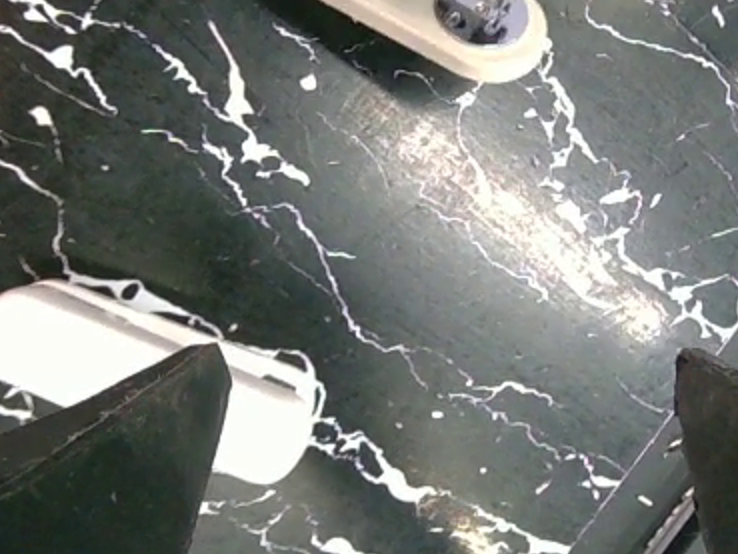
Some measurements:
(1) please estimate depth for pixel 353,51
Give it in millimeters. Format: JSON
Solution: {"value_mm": 283}
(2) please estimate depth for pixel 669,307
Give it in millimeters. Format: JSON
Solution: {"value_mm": 307}
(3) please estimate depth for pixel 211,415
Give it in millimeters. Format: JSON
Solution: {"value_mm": 146}
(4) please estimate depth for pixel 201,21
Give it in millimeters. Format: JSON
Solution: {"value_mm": 277}
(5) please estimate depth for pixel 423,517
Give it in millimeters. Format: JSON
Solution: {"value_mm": 307}
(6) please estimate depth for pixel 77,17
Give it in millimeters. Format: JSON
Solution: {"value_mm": 273}
